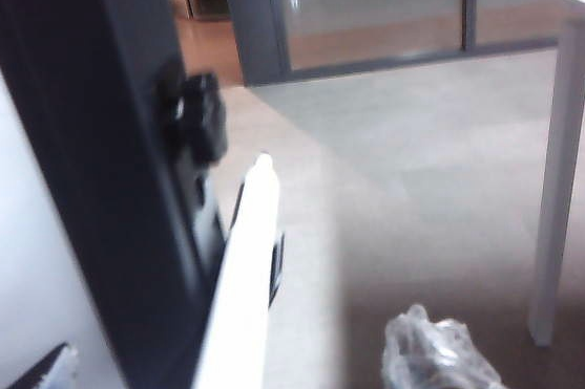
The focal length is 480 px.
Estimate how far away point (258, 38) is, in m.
2.59
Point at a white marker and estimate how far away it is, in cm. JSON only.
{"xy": [242, 300], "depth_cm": 12.4}
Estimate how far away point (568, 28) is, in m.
0.80
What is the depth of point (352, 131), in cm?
213.9
